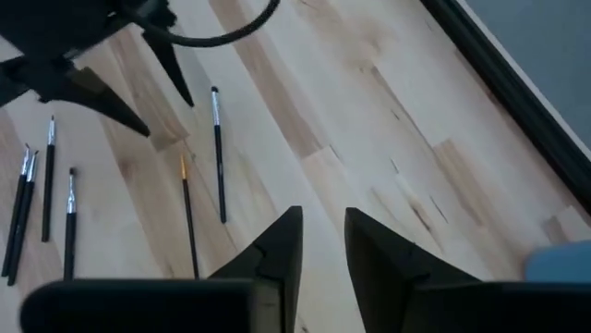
Q1. From the fingertips, how would one move along the gripper's axes to arrive at the silver ferrule at x=214, y=92 (centimetres)? Format: JSON Positive means right and up and forward.
A1. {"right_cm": -10.4, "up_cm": 1.5, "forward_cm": 25.5}

Q2. What's the z-distance of the thin dark paintbrush at x=183, y=166 from the camera (centimetres)? Format: JSON
A2. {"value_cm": 32.3}

Q3. Please report the left/right offset of the thin dark paintbrush at x=183, y=166 from the gripper. Report lengths in centimetres. Format: JSON Count right as positive.
A3. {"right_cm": -13.2}

